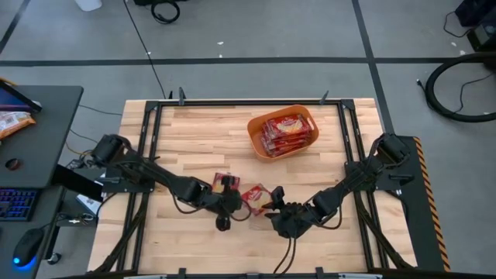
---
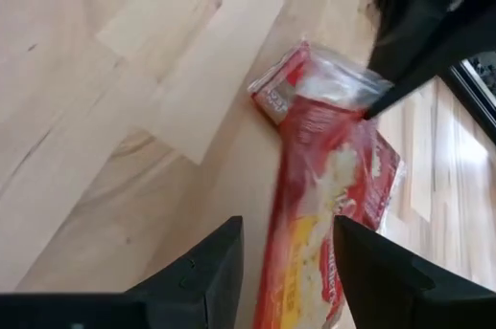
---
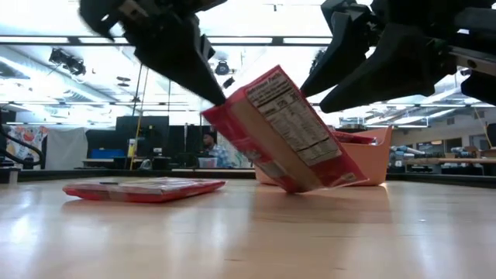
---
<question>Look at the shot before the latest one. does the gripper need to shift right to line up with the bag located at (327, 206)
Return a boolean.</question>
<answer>True</answer>
